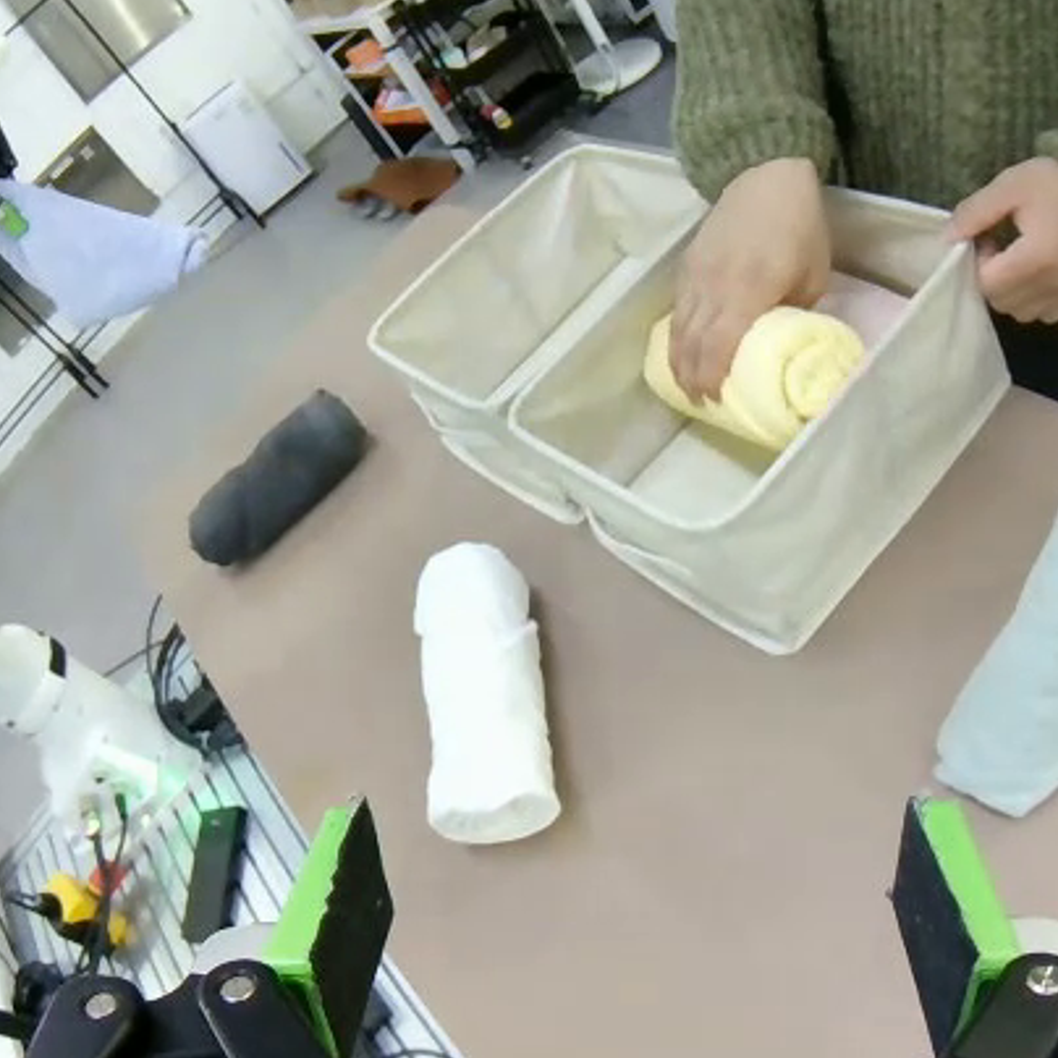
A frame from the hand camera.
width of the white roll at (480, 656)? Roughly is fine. ~80 mm.
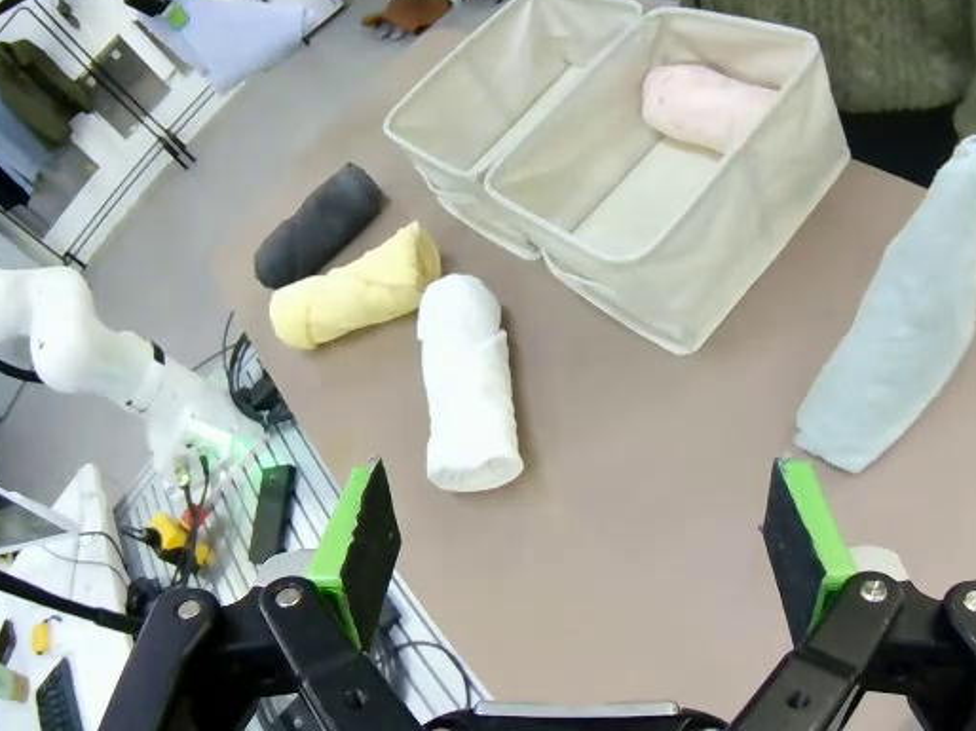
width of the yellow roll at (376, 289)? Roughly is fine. ~75 mm.
